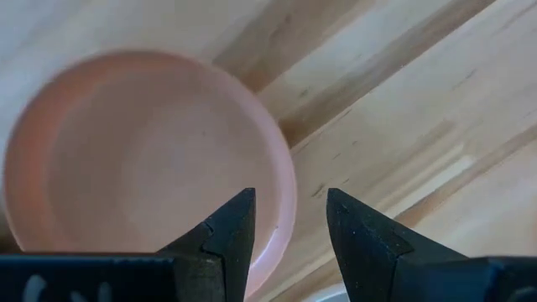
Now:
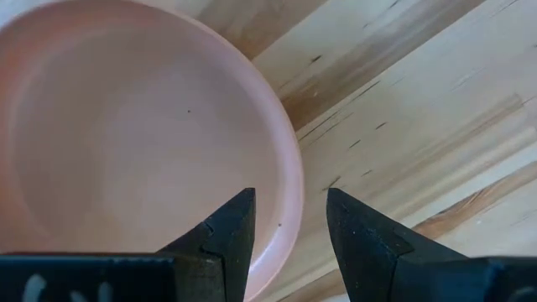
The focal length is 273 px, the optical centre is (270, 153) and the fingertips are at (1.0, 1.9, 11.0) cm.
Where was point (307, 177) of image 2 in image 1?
[299, 185]
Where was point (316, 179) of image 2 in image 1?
[306, 186]
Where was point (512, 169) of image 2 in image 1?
[451, 175]
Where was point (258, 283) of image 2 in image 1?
[258, 280]
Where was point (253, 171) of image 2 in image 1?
[255, 181]
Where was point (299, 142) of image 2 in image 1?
[293, 157]
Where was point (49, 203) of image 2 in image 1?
[77, 214]
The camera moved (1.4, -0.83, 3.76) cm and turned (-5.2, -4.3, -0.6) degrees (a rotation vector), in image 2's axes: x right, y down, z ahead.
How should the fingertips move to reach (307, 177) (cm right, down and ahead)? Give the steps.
Match in image 1: (299, 185)
Lens distortion: small
With the camera's turn undone = (299, 185) rotated by (5.2, 4.3, 0.6) degrees = (319, 161)
Disparity in y = 161 - 177 = -16 px
Pixels from centre = 161 - 153 = 8 px
Depth = (focal length * move down - pixels from centre * move ahead) / disparity = (273 * (-0.83) - 8 * 3.76) / (-16) = (-226.59 - 30.08) / (-16) = -256.67 / (-16) = 16.0 cm
Right of the camera = (x - centre x) * depth / focal length = (307 - 270) * 16.0 / 273 = 2.2 cm
Down from the camera = (y - centre y) * depth / focal length = (177 - 153) * 16.0 / 273 = 1.4 cm
From the fingertips = (right, down, depth) - fingertips = (2.2, 1.4, 16.0) - (1.0, 1.9, 11.0) = (1.2, -0.5, 5.0) cm
Between the fingers? no
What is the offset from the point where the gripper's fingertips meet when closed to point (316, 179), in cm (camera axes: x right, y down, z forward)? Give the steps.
Match in image 1: (306, 186)
Lens distortion: small
With the camera's turn undone = (306, 186) rotated by (5.2, 4.3, 0.6) degrees = (327, 162)
Disparity in y = 162 - 179 = -17 px
Pixels from centre = 162 - 153 = 9 px
Depth = (focal length * move down - pixels from centre * move ahead) / disparity = (273 * (-0.83) - 9 * 3.76) / (-17) = (-226.59 - 33.84) / (-17) = -260.43 / (-17) = 15.3 cm
Right of the camera = (x - centre x) * depth / focal length = (316 - 270) * 15.3 / 273 = 2.6 cm
Down from the camera = (y - centre y) * depth / focal length = (179 - 153) * 15.3 / 273 = 1.5 cm
From the fingertips = (right, down, depth) - fingertips = (2.6, 1.5, 15.3) - (1.0, 1.9, 11.0) = (1.6, -0.4, 4.3) cm
Between the fingers? no
